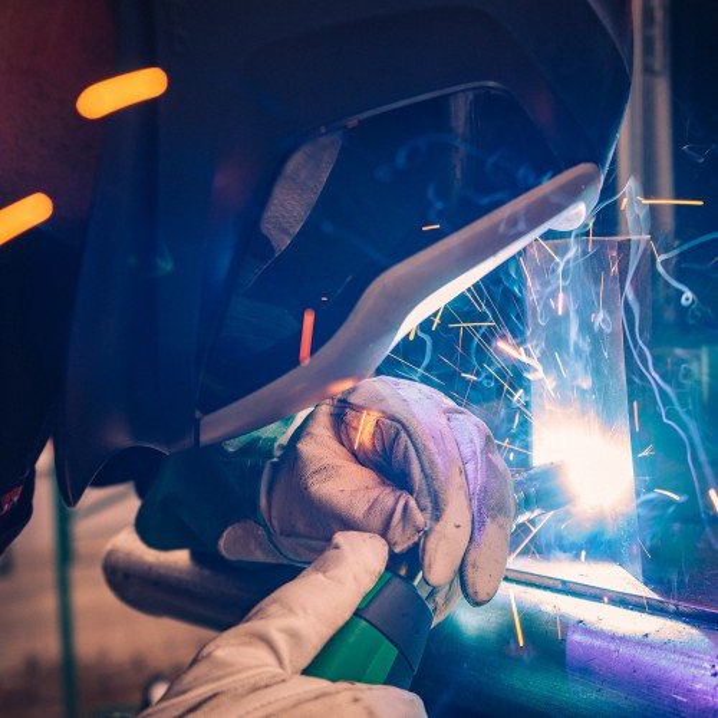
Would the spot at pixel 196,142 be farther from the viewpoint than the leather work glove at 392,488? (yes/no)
No
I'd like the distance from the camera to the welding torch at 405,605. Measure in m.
About 0.461 meters
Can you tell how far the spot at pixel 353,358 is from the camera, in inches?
About 17.6 inches
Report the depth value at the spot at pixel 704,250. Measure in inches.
About 27.2 inches
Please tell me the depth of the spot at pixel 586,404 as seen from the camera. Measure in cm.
About 64.5 centimeters
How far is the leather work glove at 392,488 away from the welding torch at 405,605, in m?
About 0.075 meters
